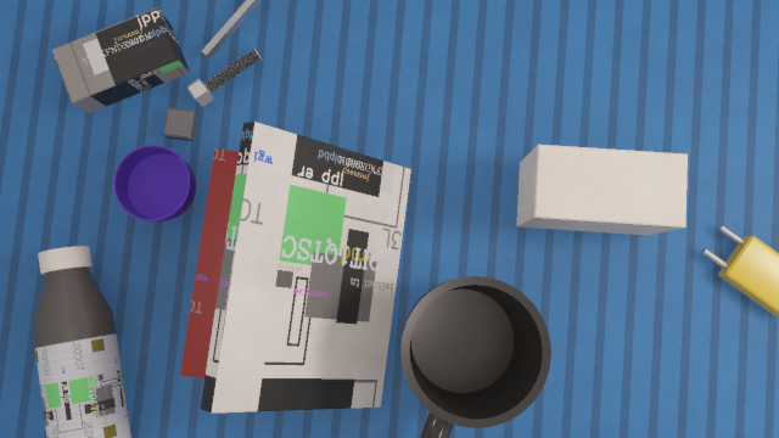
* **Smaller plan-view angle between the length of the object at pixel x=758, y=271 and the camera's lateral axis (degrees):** 36
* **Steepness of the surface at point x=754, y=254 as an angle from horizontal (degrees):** 0
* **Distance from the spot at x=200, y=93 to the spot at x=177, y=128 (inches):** 1
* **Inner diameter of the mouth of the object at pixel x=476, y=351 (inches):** 3
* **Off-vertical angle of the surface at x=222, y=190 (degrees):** 90
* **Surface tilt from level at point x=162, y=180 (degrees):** 0
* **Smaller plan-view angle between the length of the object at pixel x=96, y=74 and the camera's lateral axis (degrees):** 23
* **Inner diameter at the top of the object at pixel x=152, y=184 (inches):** 2
